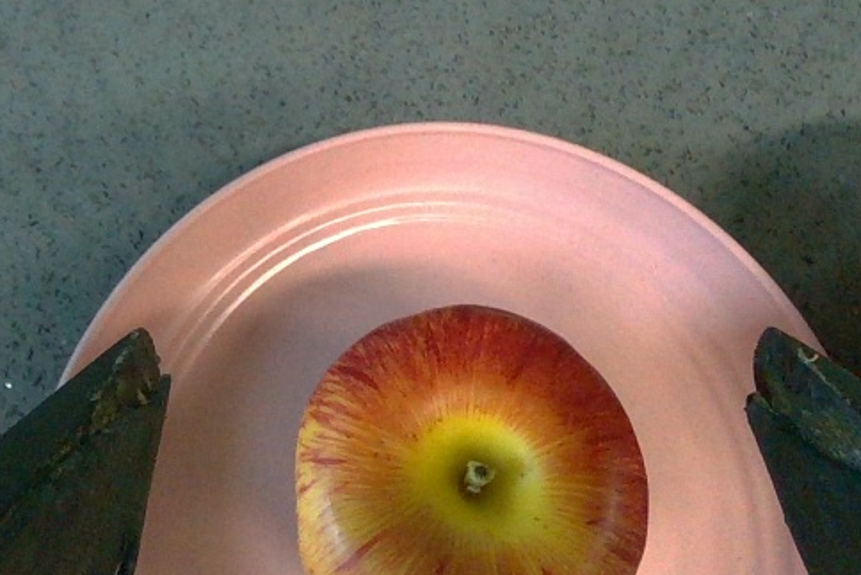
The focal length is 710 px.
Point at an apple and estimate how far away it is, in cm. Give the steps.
Position in the image: (470, 474)
Endpoints: (296, 455), (641, 455)
Span in pixels = 641 - 296 = 345 px
Physical span ~ 6.4 cm
Depth = focal length * physical span / span in pixels = 710 * 6.4 / 345 = 13.2 cm
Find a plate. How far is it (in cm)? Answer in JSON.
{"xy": [367, 228], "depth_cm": 21.3}
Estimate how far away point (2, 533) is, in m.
0.065
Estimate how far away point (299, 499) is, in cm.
13.0
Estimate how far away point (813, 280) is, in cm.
21.2
